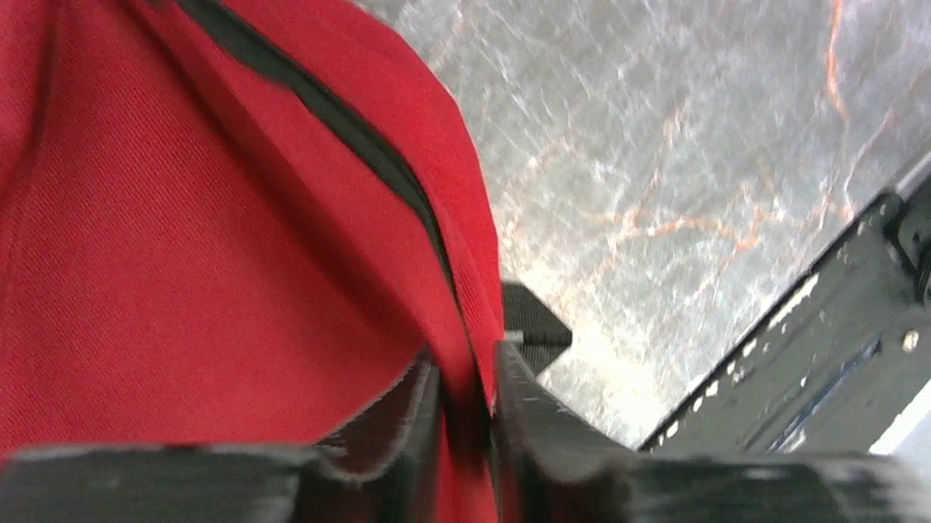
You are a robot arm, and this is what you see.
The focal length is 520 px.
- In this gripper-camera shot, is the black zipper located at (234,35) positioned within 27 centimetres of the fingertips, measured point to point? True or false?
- True
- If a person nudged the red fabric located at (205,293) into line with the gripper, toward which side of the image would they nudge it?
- Right
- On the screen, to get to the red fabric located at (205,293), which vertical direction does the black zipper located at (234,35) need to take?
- Down
